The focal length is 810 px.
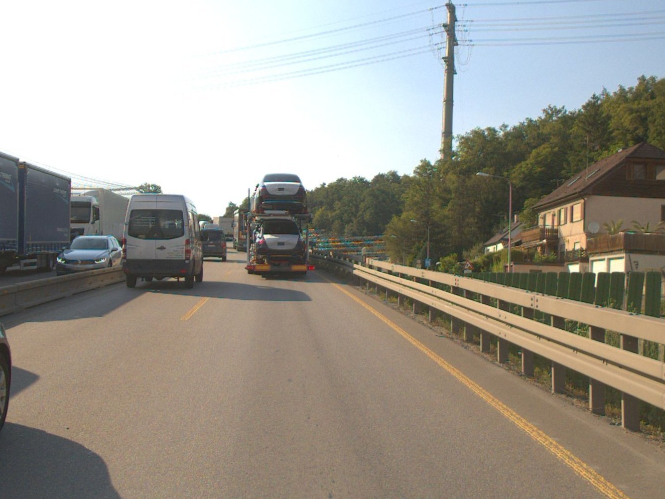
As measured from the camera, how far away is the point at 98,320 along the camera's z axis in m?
14.4

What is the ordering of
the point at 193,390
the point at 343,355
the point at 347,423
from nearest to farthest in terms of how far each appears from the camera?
the point at 347,423, the point at 193,390, the point at 343,355

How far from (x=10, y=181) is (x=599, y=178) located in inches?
1733

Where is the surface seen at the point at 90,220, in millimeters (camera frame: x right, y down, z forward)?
(-12940, -1474, 42747)

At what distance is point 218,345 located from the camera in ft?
37.1

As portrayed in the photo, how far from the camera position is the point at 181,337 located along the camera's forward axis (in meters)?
12.0

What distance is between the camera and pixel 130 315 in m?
15.2

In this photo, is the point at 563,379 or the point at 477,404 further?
the point at 563,379

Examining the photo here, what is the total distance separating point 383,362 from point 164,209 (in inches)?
533

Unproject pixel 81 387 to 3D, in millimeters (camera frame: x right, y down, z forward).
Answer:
(-2534, 1331, 8112)

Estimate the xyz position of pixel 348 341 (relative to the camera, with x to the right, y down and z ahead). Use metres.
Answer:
(0.22, 1.28, 11.81)

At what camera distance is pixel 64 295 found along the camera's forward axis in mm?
19049

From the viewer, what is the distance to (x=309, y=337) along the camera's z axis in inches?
481

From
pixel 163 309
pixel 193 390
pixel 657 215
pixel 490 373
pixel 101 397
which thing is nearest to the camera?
pixel 101 397

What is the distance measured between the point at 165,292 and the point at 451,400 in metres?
14.8

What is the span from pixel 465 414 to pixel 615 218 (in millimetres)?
55793

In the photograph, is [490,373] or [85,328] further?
[85,328]

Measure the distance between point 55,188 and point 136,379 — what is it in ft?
88.0

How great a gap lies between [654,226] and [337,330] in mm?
43516

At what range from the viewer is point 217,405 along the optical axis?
728 cm

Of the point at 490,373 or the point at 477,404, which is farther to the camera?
the point at 490,373

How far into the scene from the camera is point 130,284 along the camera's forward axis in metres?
23.0

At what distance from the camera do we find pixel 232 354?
1039 centimetres
